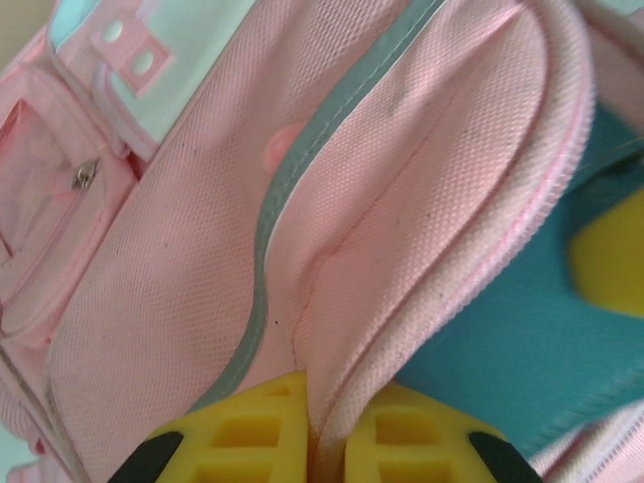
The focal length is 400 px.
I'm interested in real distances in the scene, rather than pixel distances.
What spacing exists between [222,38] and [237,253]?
7.7cm

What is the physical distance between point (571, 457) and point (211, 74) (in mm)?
153

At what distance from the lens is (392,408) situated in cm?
7.2

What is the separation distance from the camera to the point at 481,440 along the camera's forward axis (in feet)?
0.202

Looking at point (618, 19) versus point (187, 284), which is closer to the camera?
point (618, 19)

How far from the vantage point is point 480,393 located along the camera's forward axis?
90 mm

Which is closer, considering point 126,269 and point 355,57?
point 355,57

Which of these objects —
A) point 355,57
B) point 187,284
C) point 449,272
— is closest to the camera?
point 449,272

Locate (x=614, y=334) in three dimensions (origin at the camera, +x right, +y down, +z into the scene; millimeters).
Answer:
(63, 19, 84)

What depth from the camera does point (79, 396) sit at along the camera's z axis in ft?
0.488

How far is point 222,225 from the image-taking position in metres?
0.130

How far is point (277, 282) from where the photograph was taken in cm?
11.0

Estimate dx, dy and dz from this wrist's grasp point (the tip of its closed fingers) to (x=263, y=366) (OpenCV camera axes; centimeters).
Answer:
(-1.7, 0.0, 1.8)

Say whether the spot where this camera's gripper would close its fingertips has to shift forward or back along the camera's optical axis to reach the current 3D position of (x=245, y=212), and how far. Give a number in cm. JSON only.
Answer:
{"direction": "forward", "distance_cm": 3.2}

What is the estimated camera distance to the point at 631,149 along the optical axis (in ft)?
0.267

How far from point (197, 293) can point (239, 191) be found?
0.036 m

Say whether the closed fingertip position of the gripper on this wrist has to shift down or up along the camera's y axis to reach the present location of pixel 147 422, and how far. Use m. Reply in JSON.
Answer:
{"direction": "down", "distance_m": 0.025}

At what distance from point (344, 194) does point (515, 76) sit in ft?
0.145

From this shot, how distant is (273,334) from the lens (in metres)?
0.111

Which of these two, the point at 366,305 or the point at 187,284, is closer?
the point at 366,305

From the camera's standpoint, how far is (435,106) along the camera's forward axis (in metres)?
0.092

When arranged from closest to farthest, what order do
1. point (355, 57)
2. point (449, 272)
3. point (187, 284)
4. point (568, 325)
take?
point (449, 272) → point (568, 325) → point (355, 57) → point (187, 284)

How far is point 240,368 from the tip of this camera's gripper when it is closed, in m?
0.033

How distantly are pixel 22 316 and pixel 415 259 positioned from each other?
0.573 ft

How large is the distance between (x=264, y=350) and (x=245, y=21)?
108mm

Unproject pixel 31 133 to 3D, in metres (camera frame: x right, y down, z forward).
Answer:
(-0.140, -0.054, 0.192)

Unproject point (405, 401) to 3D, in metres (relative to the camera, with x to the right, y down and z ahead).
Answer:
(0.016, 0.030, 0.074)
